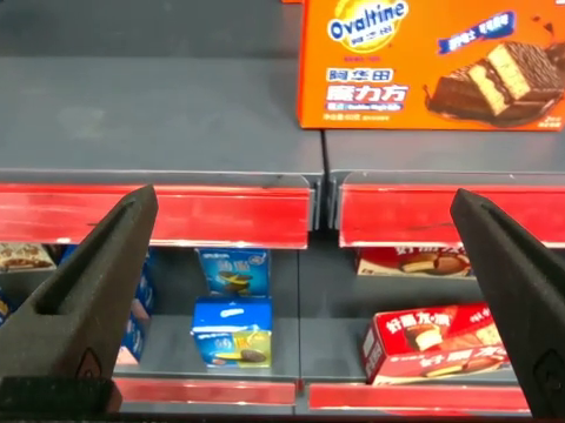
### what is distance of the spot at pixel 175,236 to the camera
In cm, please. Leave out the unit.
24.0

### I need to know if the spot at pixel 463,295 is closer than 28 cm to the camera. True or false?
false

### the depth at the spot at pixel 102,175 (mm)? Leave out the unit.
235

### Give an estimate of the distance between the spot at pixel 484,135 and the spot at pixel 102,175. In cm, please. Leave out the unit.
24.4

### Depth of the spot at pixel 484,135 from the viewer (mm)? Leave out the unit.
250

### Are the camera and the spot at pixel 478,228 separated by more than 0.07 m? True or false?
true

